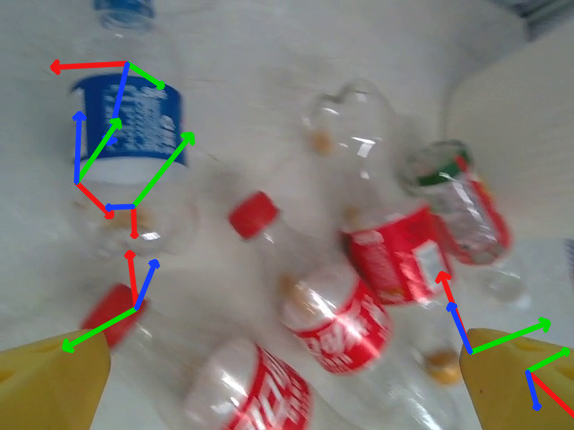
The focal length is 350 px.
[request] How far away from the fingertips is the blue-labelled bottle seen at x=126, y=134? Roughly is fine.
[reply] 0.13 metres
